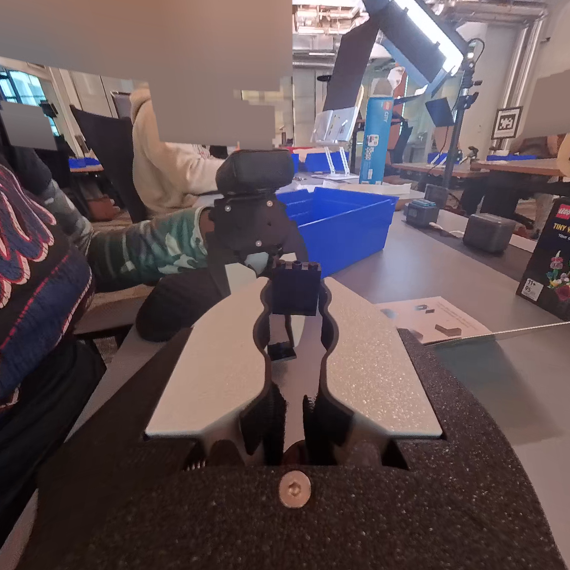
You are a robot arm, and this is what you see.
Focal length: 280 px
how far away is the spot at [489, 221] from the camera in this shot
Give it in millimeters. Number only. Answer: 511
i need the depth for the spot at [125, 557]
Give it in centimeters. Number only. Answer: 4.1
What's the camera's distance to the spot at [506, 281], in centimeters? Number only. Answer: 41.6
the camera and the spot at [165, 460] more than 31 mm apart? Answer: yes
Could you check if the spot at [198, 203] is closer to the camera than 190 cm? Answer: yes
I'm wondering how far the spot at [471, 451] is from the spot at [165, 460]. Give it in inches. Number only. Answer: 2.6
